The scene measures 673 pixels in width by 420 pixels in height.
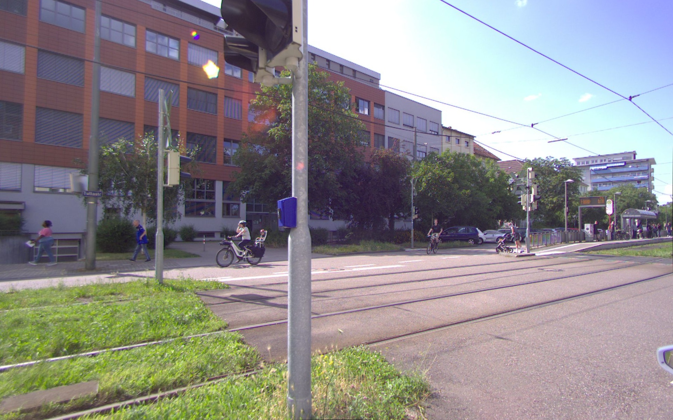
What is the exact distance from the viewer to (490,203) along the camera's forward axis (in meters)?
41.1

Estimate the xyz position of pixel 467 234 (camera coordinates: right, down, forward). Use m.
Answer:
(11.34, 1.89, 30.53)

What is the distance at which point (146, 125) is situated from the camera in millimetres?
30944

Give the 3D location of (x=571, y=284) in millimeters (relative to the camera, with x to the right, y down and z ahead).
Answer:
(5459, 1613, 8110)

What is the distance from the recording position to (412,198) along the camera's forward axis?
2798 cm

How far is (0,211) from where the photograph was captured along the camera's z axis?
2164cm

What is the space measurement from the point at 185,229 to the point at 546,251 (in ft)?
89.6

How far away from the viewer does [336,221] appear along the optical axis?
44597mm

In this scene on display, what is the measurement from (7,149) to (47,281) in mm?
23845

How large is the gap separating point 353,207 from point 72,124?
23.5 meters

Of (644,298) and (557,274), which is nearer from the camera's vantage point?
(644,298)

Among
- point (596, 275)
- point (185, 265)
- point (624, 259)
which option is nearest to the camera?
point (596, 275)

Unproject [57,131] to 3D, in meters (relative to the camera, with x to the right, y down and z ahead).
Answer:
(-21.96, -6.09, 26.89)

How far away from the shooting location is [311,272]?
32.1 ft

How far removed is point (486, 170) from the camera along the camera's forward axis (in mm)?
41419

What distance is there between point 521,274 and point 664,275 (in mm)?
3920

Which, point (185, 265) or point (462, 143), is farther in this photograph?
point (462, 143)

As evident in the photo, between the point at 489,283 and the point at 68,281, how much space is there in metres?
10.6

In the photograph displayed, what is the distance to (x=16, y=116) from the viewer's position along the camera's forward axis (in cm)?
2550

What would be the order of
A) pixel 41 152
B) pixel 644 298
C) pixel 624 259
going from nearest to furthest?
pixel 644 298 → pixel 624 259 → pixel 41 152

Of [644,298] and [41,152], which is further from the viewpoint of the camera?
[41,152]

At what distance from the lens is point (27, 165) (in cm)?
2565

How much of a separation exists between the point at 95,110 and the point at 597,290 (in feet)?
52.0
